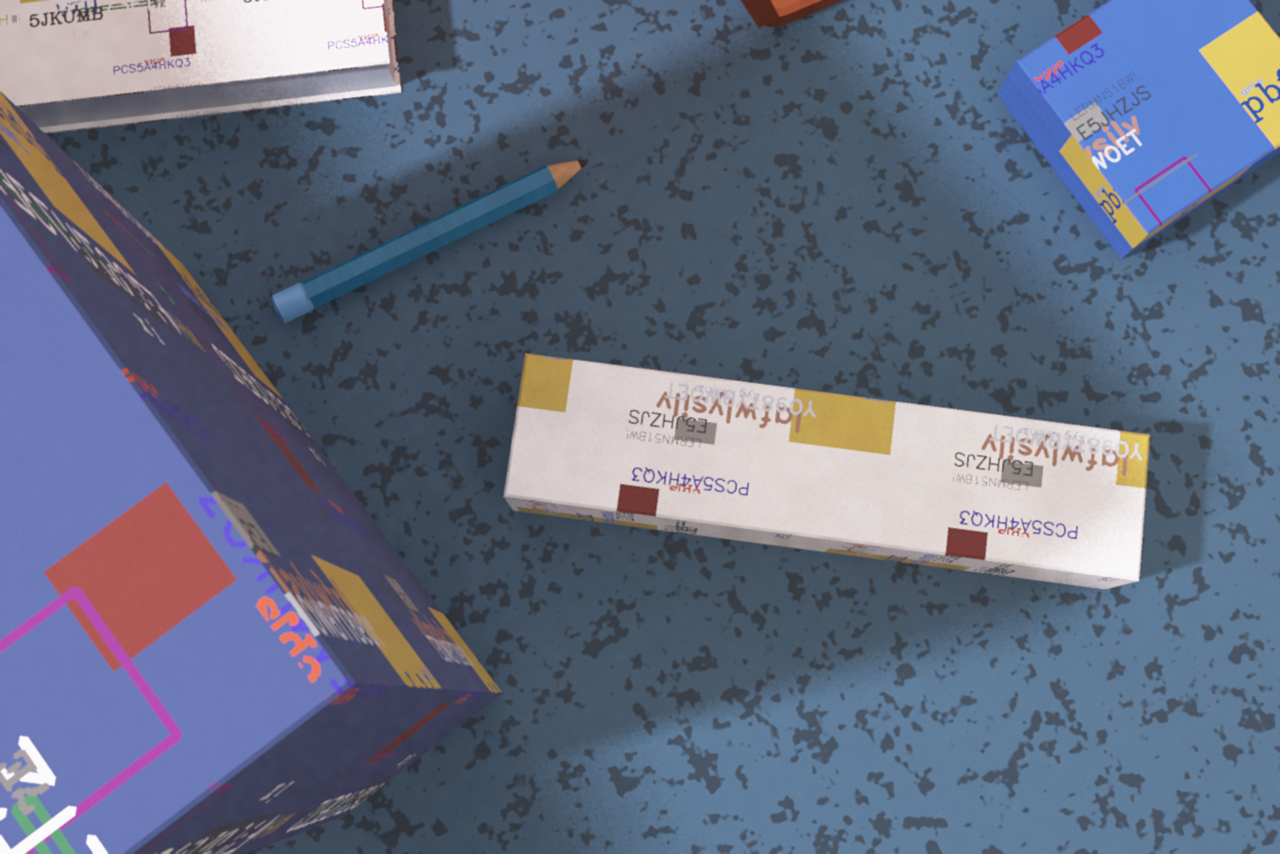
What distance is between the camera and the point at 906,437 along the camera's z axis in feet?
1.525

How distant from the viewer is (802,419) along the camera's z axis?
466mm

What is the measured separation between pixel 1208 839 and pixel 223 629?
0.355m

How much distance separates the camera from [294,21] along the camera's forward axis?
501 mm

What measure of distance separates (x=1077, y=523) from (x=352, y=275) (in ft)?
0.798

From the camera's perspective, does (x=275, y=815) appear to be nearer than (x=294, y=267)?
Yes

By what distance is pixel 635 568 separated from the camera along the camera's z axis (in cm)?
49.4

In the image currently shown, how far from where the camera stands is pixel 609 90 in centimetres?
52.3

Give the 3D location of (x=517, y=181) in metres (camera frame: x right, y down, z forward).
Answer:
(-0.041, -0.082, 0.508)

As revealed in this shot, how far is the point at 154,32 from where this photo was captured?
50.1 centimetres

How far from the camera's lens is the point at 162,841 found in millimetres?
245

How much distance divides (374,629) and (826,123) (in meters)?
0.284

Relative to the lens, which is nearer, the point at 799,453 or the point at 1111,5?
the point at 799,453

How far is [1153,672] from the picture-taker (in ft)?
1.600

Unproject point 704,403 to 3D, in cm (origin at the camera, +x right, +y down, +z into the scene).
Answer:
(2.0, -0.7, 46.7)

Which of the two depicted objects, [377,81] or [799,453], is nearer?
[799,453]

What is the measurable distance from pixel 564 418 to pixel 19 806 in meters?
0.250
